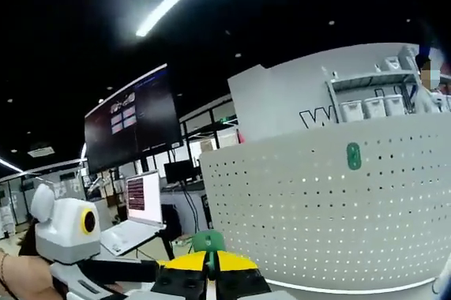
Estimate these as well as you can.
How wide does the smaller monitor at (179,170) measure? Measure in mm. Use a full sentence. The breadth of the smaller monitor at (179,170) is about 341 millimeters.
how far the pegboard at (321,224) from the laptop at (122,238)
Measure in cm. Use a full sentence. Going straight from the pegboard at (321,224) to the laptop at (122,238) covers 71.7 centimeters.
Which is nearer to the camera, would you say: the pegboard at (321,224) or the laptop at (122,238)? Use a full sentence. Between the pegboard at (321,224) and the laptop at (122,238), the one more in the foreground is the pegboard.
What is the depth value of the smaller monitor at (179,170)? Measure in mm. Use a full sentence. From the lens, the smaller monitor at (179,170) is about 2846 millimeters away.
